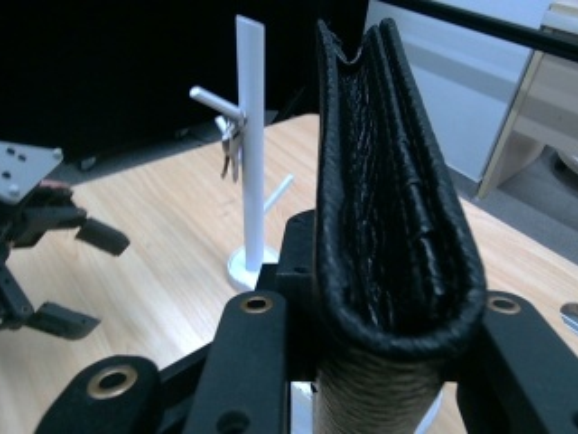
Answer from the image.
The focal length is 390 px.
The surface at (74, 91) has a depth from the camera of 1368 millimetres.
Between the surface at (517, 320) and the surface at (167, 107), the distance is 1670 millimetres.
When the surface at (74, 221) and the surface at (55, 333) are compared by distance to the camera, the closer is the surface at (55, 333).
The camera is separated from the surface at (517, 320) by 67 millimetres.
